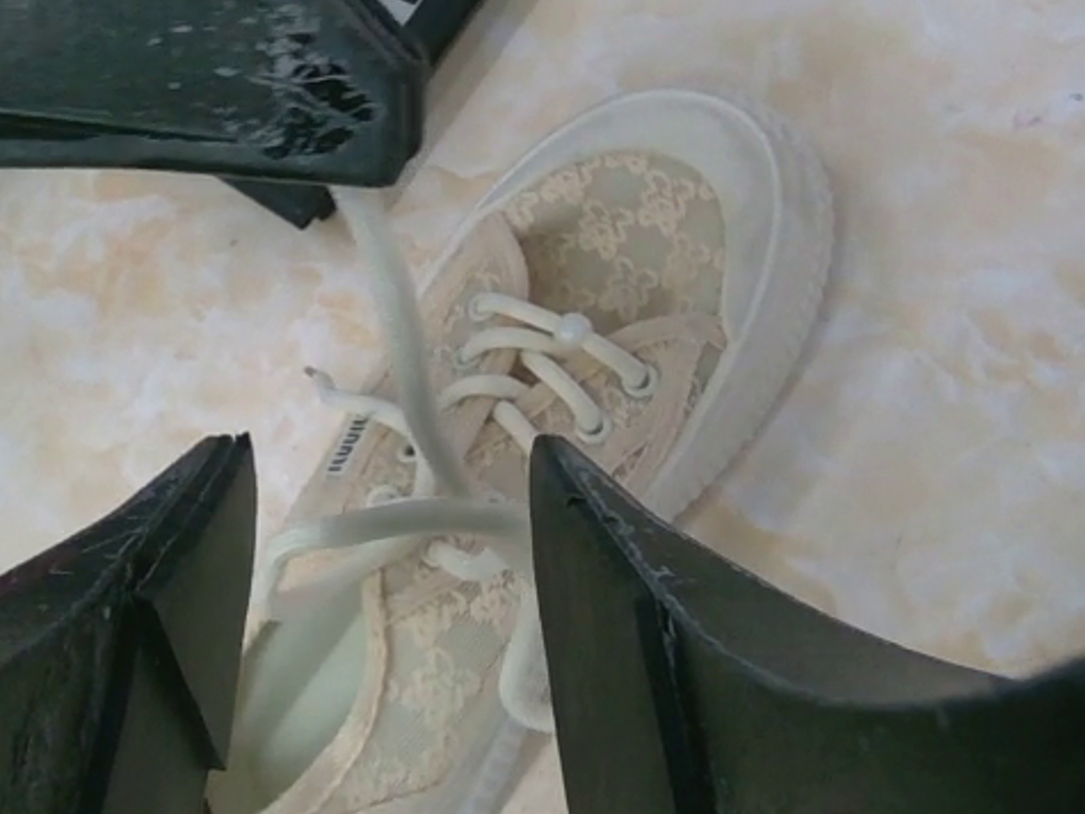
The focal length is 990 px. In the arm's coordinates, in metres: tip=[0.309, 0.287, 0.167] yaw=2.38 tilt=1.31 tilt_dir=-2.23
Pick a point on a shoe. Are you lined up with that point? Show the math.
Shoe: pixel (615, 302)
Going straight down, the gripper lands at: (594, 598)
Offset right in the picture ≈ 0.019 m
Offset up in the picture ≈ 0.071 m
Picture right, in the arm's axes = (cos(yaw), sin(yaw)) = (cos(2.38), sin(2.38)) = (-0.724, 0.690)
Picture up, in the arm's axes = (-sin(yaw), cos(yaw)) = (-0.690, -0.724)
Move = offset right × picture right + offset up × picture up = 0.019 × (-0.724, 0.690) + 0.071 × (-0.690, -0.724) = (-0.063, -0.038) m
Target = tip + move = (0.309, 0.287) + (-0.063, -0.038) = (0.246, 0.249) m
Distance to move = √((-0.063)² + (-0.038)²) = 0.074 m
Lined up (within 0.02 m)? 0.074 ≥ 0.02, so no
